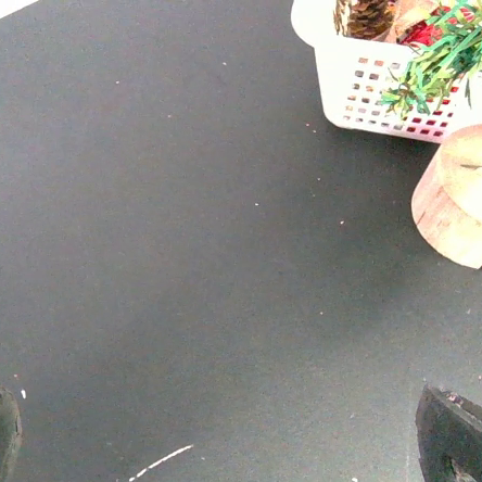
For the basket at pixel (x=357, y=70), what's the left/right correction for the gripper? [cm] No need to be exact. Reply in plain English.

The left-right offset of the basket with respect to the end effector is 10 cm right.

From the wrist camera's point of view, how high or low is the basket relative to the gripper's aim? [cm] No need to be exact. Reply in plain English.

In the gripper frame, the basket's up/down displacement from the approach line is 7 cm up.

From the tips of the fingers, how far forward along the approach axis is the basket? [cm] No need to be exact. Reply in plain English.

Depth-wise, along the approach, the basket lies in front of the fingers by 27 cm.

